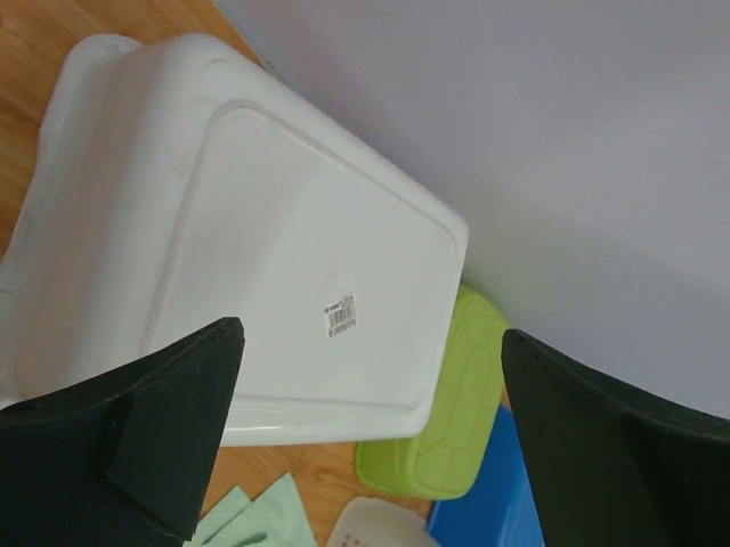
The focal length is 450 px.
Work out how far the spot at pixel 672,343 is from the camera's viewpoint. Somewhere near 66.1 cm.
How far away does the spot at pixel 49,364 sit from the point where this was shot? 25.1 cm.
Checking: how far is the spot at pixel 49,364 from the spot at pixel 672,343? About 75.8 cm, straight-line.
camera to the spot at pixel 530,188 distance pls I'd say 48.1 cm.
